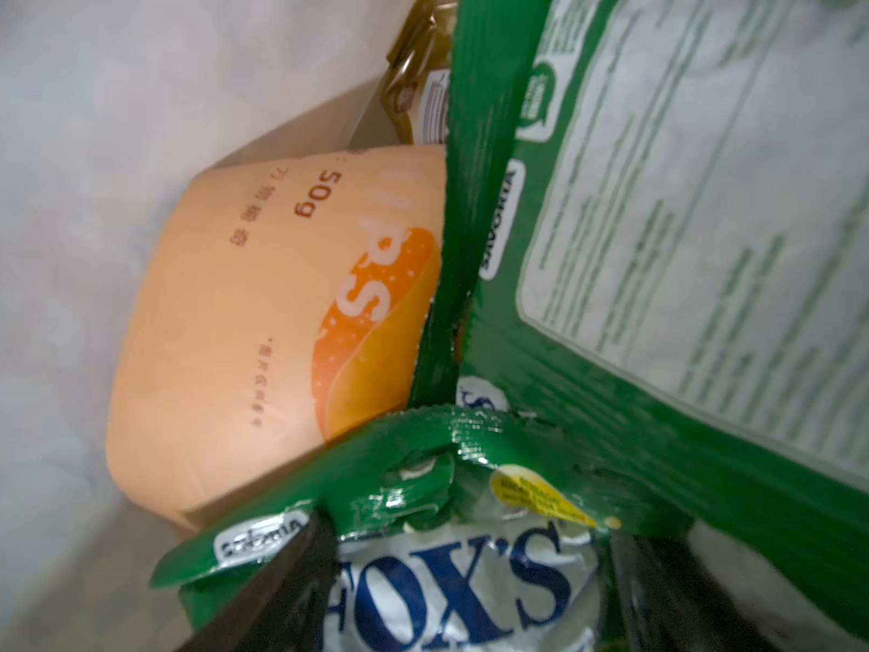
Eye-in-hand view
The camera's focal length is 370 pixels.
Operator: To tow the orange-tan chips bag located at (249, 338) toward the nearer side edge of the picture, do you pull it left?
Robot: yes
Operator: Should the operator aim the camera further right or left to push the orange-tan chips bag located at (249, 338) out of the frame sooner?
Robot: right
